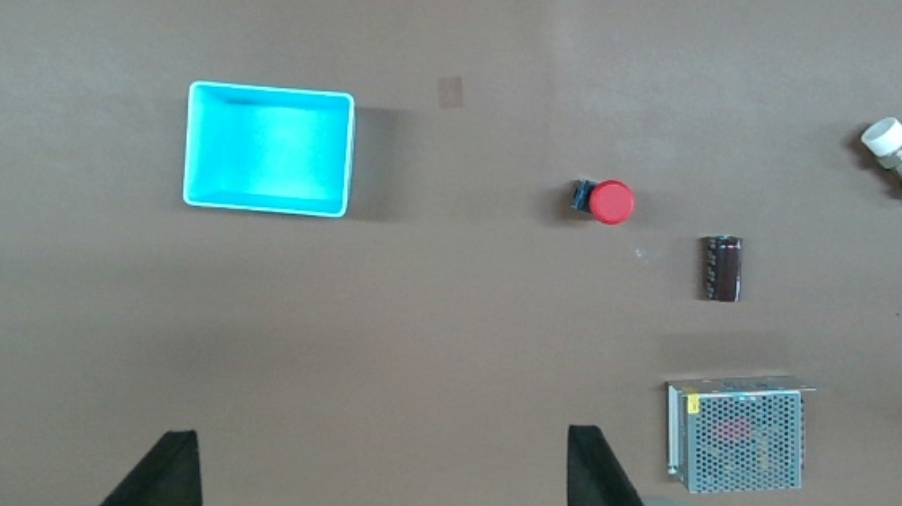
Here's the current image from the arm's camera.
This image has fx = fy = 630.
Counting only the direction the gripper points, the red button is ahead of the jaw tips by 37.4 cm.
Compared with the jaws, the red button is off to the right.
